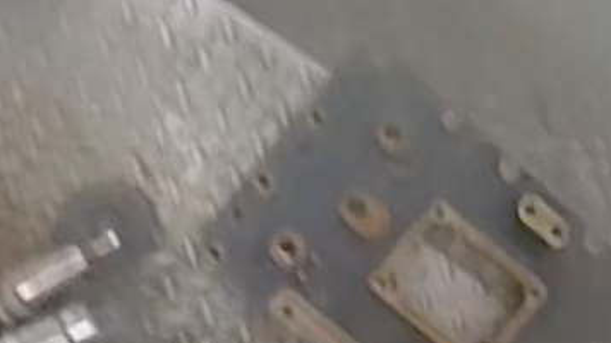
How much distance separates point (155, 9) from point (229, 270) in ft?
0.82

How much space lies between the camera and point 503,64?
4.343 ft

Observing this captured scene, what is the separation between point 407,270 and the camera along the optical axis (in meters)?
0.99

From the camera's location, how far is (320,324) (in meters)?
1.00

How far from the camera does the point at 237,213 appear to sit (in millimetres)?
994

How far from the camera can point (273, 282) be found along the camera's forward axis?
3.292 ft

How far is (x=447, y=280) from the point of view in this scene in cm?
100.0

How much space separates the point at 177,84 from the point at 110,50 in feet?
0.23

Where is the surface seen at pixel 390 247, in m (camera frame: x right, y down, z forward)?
(0.082, 0.073, 0.995)

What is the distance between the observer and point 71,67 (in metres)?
1.01

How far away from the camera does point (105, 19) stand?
100.3 centimetres

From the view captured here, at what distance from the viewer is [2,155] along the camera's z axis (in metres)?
1.02

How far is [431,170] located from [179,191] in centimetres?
23.9

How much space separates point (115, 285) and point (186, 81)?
0.20 m

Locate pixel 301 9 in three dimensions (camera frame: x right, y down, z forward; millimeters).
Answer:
(-3, -199, 1318)

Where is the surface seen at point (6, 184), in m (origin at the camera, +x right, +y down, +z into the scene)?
(-0.279, 0.014, 1.020)

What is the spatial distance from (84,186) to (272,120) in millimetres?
188
